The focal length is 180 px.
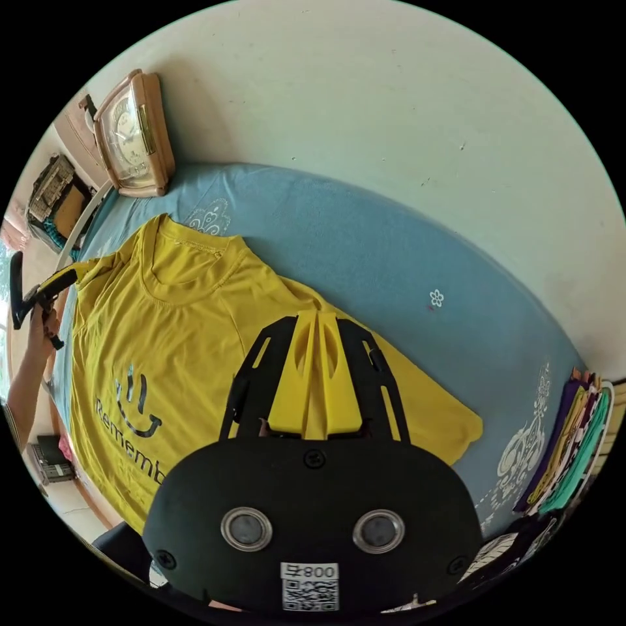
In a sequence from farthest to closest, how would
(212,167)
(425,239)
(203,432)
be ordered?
(212,167), (425,239), (203,432)

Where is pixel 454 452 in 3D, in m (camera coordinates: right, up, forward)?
(0.198, -0.192, 0.168)

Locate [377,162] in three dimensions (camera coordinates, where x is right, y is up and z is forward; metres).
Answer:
(0.102, 0.255, 0.224)

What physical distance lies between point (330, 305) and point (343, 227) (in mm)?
121

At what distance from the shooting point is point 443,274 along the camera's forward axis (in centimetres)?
22.7

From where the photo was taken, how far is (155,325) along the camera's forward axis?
22.6 centimetres

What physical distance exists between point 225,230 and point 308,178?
6.83 inches

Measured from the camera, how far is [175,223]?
0.267m

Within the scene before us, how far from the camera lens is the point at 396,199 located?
0.262 meters

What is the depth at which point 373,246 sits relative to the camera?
23.9 centimetres

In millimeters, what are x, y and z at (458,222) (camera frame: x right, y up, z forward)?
(248, 164, 232)

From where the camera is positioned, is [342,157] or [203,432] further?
[342,157]

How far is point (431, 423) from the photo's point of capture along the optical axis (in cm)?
18.4

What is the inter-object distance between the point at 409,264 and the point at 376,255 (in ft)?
0.165

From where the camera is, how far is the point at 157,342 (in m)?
0.221

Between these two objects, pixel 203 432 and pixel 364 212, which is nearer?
pixel 203 432

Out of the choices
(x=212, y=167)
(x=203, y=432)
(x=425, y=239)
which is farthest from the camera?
(x=212, y=167)

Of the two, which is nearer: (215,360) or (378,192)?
(215,360)

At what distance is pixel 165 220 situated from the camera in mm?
276

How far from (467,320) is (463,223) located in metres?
0.170

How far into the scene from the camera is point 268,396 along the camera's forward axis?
67 mm

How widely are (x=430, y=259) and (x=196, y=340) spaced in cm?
35.6

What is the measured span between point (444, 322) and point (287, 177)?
356 millimetres
